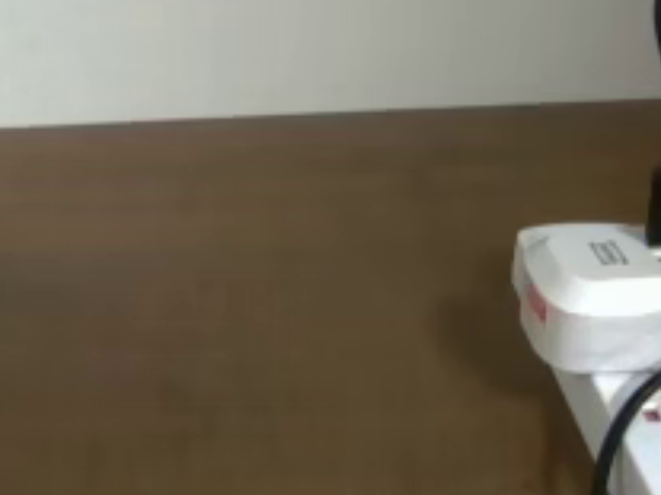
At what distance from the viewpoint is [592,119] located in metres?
0.624

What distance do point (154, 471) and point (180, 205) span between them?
19.8 centimetres

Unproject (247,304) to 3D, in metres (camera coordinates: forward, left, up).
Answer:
(0.447, 0.037, -0.025)

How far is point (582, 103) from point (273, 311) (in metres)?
0.284

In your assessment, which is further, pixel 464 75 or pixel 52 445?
pixel 464 75

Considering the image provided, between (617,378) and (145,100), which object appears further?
(145,100)

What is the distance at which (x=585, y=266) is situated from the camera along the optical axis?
1.210ft

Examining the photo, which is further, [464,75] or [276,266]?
[464,75]

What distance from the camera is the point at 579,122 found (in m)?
0.620

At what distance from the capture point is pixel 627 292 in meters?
0.362

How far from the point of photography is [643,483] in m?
0.328

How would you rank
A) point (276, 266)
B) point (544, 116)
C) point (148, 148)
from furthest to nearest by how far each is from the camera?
1. point (544, 116)
2. point (148, 148)
3. point (276, 266)

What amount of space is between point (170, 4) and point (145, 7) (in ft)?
0.048

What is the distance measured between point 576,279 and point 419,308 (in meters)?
0.095

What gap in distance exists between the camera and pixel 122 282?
458 millimetres

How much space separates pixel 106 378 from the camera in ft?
1.302

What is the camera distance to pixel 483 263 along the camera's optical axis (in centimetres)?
48.2

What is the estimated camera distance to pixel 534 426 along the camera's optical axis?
0.386 metres

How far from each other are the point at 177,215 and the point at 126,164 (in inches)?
2.72

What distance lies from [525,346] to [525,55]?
0.252 meters

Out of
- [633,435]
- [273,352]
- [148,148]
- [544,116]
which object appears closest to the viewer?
[633,435]

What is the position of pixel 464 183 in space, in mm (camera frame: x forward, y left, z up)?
(552, -65, 33)

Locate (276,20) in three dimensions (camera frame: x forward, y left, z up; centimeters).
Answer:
(59.6, 3.3, 12.9)
